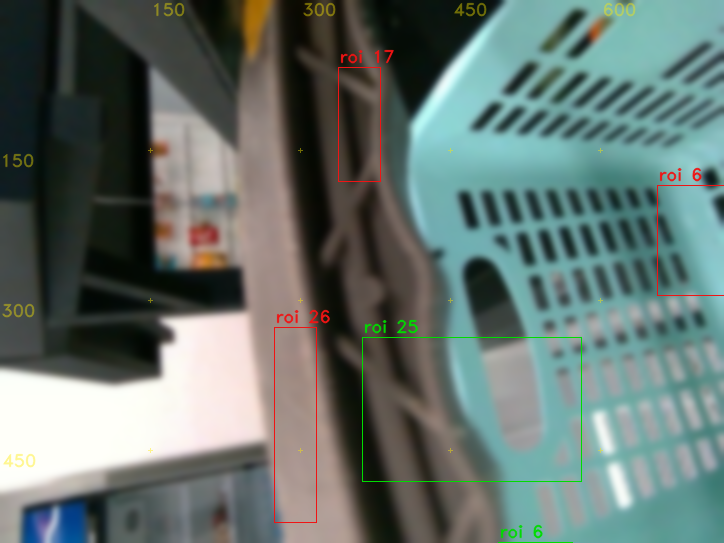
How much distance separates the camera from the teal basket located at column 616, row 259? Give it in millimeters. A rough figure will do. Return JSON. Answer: {"answer_mm": 298}
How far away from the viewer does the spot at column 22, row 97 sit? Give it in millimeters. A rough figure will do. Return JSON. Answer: {"answer_mm": 253}
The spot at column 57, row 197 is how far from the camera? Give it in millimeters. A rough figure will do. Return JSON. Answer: {"answer_mm": 314}
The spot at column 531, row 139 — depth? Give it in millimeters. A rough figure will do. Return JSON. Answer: {"answer_mm": 281}
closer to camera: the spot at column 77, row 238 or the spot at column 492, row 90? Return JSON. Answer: {"answer": "spot at column 492, row 90"}
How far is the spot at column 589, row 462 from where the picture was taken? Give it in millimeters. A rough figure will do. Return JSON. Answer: {"answer_mm": 244}
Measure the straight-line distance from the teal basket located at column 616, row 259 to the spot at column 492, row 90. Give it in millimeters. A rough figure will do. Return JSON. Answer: {"answer_mm": 142}
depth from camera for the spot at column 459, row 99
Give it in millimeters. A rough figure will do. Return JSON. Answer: {"answer_mm": 241}
